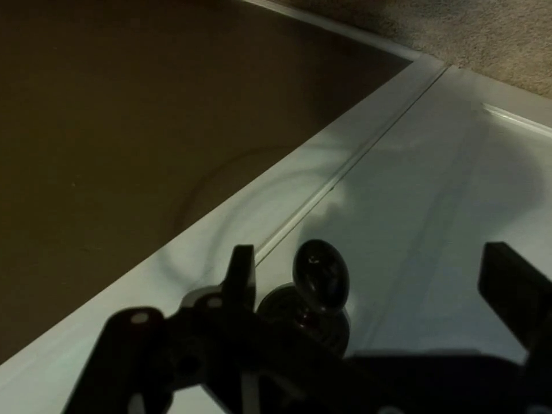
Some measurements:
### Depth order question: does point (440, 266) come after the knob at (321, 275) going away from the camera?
yes

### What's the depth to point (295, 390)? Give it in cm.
8.0 cm

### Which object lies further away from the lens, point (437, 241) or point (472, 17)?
point (472, 17)

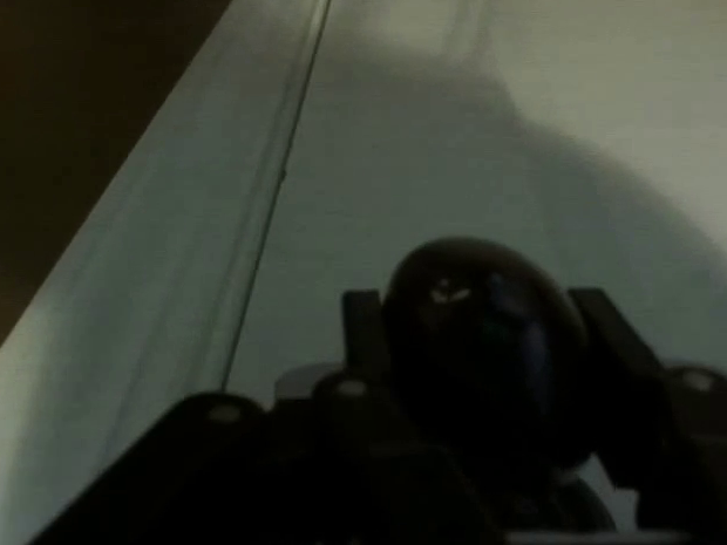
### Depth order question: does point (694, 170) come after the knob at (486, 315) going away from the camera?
yes

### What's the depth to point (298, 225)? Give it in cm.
33.6 cm

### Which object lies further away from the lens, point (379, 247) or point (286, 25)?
point (286, 25)

